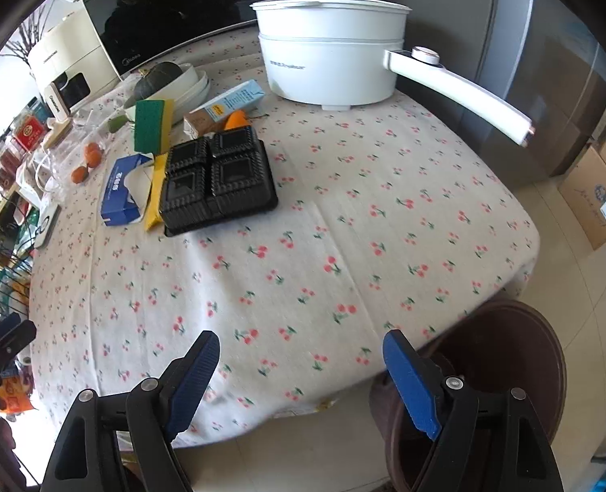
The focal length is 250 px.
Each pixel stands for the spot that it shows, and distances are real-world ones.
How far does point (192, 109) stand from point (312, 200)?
30.6 cm

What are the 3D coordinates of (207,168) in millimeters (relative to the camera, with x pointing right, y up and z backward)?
(-92, 78, -222)

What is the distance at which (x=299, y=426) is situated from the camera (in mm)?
399

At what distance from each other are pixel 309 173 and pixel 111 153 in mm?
422

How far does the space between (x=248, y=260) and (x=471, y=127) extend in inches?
18.81

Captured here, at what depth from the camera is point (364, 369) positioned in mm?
165

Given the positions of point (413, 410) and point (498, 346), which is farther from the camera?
point (498, 346)

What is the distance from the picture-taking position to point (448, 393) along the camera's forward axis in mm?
60

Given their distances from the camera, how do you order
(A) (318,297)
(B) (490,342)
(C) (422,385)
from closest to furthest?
(C) (422,385), (A) (318,297), (B) (490,342)

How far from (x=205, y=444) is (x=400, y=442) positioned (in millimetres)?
198

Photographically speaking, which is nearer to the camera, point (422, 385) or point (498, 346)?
point (422, 385)

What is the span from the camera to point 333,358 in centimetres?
16.8

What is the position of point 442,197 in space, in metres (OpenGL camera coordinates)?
(0.152, 0.056, -0.239)

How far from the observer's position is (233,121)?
11.34 inches

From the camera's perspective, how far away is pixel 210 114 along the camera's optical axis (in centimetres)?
28.2

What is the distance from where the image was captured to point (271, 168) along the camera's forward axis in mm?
276

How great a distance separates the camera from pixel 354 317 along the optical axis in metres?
0.18

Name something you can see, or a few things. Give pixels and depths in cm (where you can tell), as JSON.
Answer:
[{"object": "small carton", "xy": [227, 102], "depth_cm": 29.1}, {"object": "black plastic tray", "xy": [215, 181], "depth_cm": 20.5}, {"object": "white electric pot", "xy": [329, 44]}, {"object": "torn blue tissue box", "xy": [125, 189], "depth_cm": 26.4}, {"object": "brown bin", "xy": [502, 347], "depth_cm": 25.0}]
